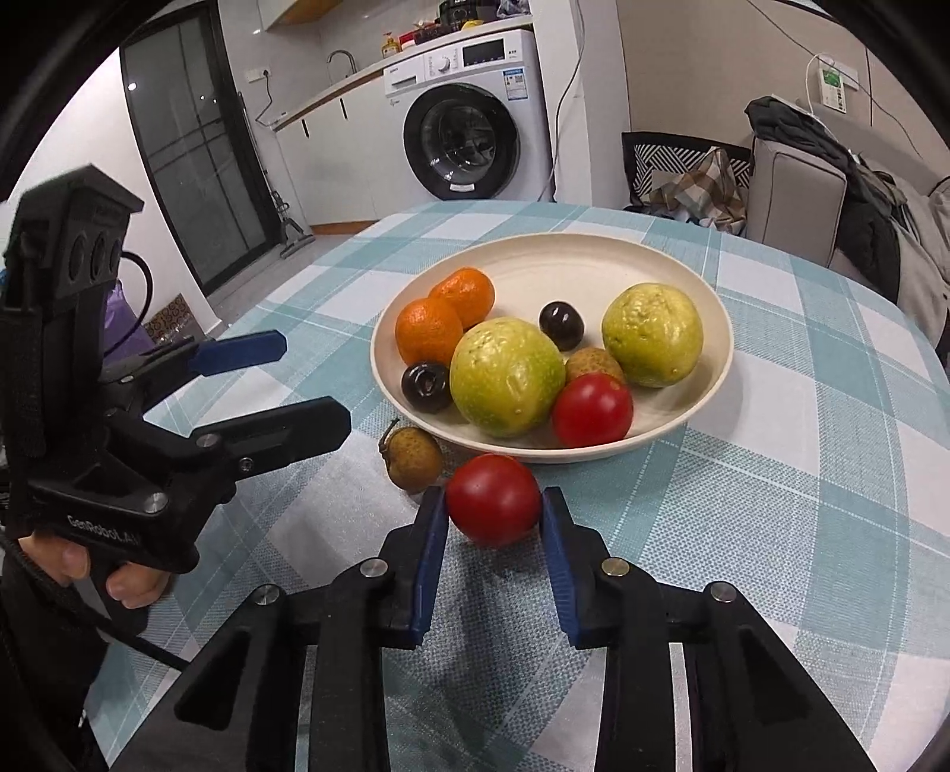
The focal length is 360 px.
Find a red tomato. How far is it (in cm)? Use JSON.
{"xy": [493, 497], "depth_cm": 11.3}
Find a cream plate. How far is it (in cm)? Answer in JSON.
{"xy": [579, 269], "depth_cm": 26.5}
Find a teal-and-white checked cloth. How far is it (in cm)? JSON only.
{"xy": [711, 505], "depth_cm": 13.5}
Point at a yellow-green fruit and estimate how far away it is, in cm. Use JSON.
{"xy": [651, 328], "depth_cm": 14.6}
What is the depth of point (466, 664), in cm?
11.0
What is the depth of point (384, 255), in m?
0.382
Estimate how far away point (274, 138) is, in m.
1.603
